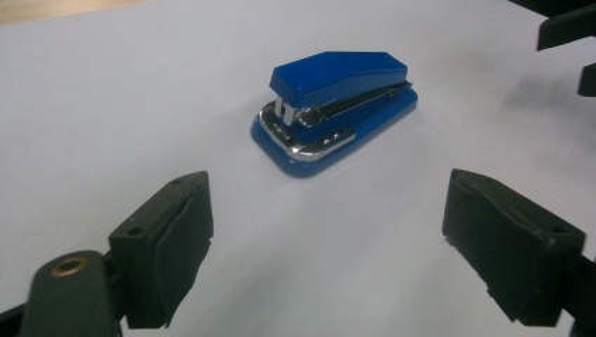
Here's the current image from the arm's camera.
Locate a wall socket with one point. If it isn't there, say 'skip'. skip
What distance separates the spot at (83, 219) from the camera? 155 mm
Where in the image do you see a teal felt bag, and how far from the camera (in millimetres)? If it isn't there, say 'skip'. skip
